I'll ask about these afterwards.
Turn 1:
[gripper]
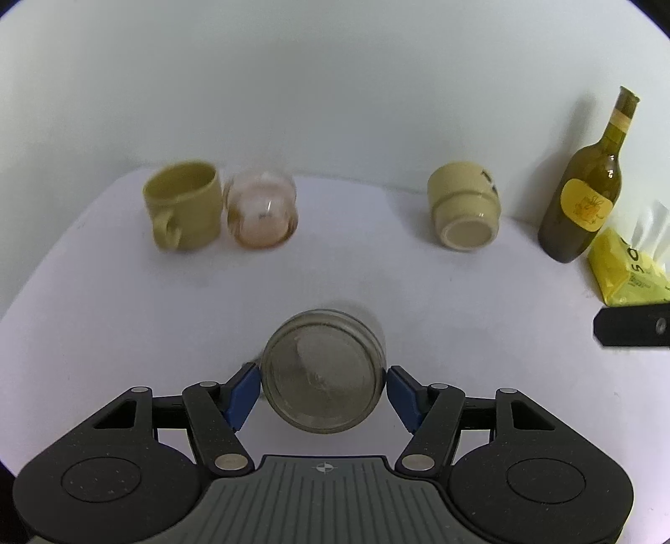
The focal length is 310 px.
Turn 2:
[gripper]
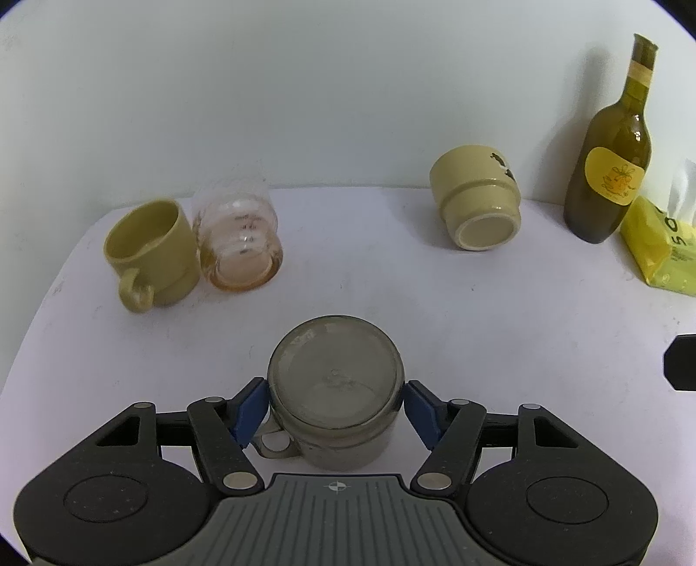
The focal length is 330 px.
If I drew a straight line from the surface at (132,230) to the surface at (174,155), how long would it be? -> roughly 5.6 inches
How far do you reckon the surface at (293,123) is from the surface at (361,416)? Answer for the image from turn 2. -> roughly 12.2 inches
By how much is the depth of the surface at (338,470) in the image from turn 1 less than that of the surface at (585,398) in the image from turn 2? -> 5.7 inches
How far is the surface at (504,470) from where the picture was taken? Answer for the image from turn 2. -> roughly 2.4 inches
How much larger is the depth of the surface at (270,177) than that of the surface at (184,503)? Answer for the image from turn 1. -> roughly 9.1 inches
